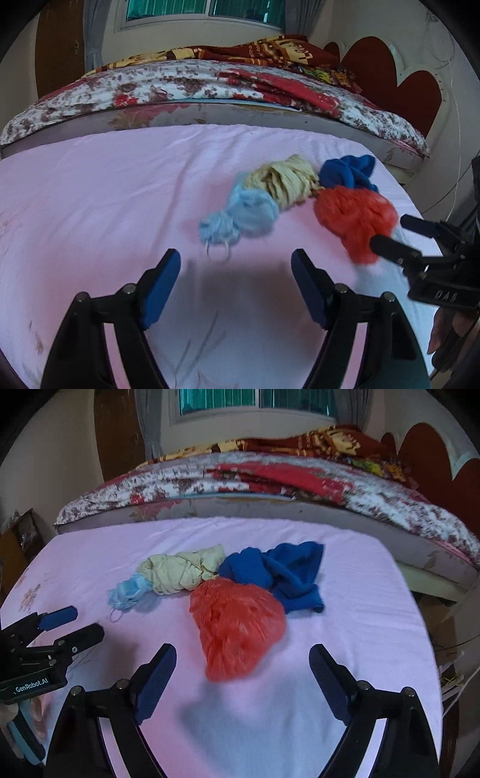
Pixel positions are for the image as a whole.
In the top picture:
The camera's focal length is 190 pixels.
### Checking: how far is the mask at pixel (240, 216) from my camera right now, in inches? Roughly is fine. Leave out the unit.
6

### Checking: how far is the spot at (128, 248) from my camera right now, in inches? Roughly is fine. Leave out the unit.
6

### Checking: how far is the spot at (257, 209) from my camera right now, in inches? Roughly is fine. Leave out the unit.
6

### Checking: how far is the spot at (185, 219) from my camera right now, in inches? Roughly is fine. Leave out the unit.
7

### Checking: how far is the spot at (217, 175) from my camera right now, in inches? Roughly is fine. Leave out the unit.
9

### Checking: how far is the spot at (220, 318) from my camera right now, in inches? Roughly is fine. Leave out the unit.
5

